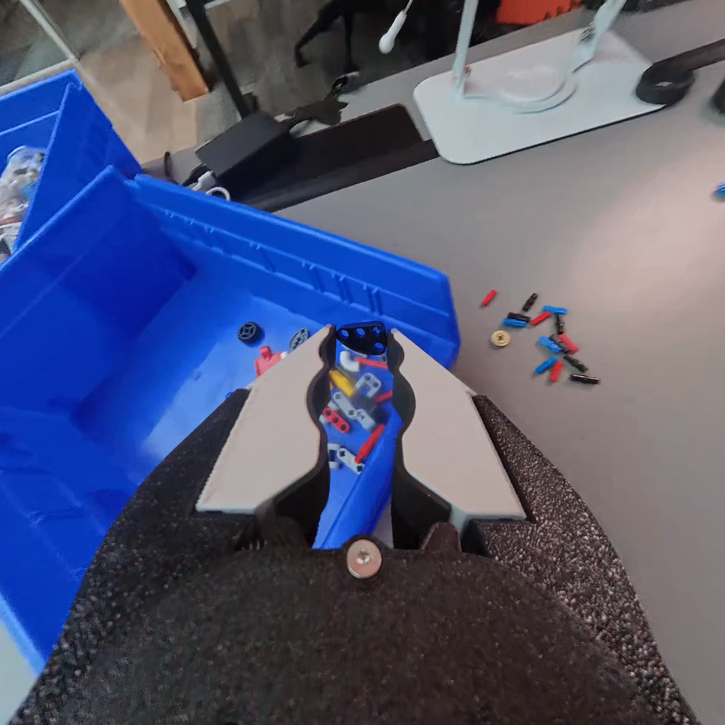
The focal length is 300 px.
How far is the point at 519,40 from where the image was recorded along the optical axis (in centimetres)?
37.4

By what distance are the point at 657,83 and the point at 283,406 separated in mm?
449

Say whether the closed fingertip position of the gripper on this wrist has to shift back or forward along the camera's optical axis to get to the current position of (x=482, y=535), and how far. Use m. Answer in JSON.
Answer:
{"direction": "back", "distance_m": 0.094}

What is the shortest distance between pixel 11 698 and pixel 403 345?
34.5cm

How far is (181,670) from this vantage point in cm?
4.0

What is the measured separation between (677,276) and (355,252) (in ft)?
0.807

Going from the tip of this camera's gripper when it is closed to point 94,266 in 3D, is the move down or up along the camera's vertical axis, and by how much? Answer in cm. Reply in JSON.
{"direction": "up", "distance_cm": 6.4}

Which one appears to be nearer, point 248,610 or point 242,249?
point 248,610

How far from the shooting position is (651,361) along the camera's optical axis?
0.677ft

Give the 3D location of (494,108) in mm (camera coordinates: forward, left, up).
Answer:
(331, -143, 276)

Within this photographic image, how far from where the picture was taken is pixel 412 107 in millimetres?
365

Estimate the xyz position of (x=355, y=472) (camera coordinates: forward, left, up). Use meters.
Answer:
(0.206, 0.005, -0.074)

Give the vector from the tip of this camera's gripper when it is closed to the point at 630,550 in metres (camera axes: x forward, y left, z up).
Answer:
(0.018, -0.150, -0.120)

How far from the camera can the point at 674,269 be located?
0.749ft

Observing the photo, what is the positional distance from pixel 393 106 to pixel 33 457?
0.486 m

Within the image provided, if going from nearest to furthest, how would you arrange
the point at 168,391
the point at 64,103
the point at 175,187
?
the point at 175,187 → the point at 168,391 → the point at 64,103

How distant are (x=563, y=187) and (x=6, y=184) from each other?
54.8 cm

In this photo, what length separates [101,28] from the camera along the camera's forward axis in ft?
8.888

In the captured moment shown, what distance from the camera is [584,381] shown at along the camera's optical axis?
206 mm

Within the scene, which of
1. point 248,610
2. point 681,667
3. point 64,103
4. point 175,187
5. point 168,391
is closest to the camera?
point 248,610

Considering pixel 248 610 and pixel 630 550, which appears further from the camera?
pixel 630 550

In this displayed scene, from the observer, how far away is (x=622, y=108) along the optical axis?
0.972 ft

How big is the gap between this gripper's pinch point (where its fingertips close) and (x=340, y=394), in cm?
8.8

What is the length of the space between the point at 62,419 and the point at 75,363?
0.052 meters

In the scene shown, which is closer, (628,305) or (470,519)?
(470,519)

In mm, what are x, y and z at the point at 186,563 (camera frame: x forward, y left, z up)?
(54, 31, -36)

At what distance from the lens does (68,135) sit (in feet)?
0.969
